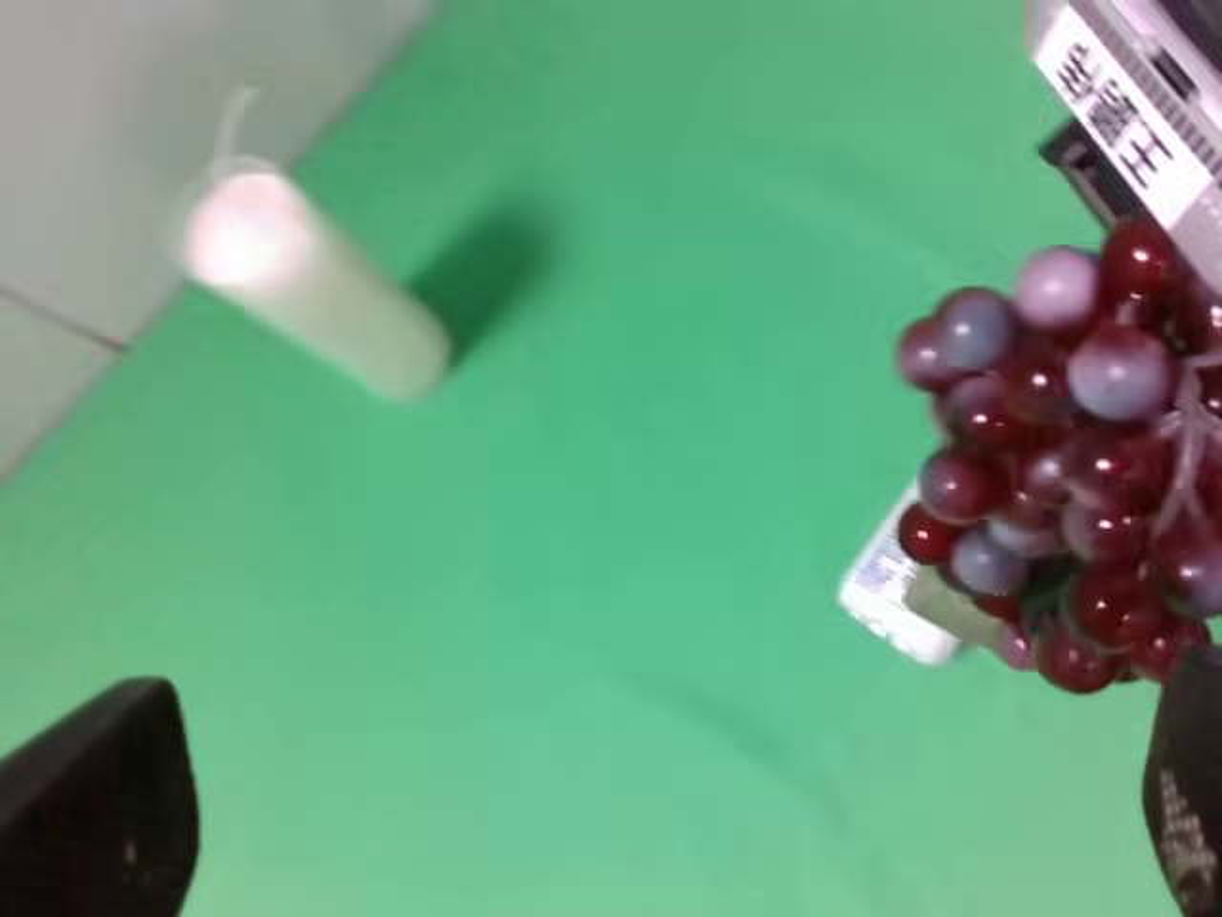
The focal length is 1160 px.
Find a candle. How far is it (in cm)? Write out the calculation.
Location: (260, 247)
Edges: (285, 333), (352, 244)
Apparent span = √((352 − 285)² + (333 − 244)²) = 111 px
True span ≈ 4.5 cm
Distance from the camera = focal length × true span / apparent span = 1160 × 4.5 / 111 = 47.0 cm
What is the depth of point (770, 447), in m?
0.517
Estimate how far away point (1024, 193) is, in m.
0.516
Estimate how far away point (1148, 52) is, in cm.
22.3
